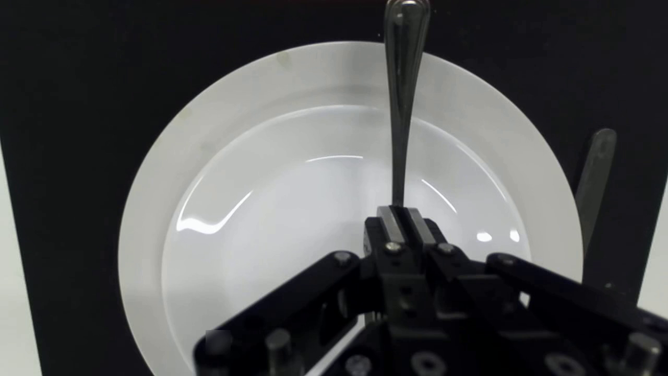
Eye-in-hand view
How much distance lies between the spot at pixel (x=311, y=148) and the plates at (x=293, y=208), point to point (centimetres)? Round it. 3
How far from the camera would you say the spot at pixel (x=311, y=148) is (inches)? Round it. 8
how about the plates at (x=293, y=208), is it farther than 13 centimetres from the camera yes
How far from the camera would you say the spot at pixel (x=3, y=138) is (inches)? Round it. 9
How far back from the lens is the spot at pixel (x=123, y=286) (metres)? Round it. 0.21
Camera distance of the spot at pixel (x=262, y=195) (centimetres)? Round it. 21
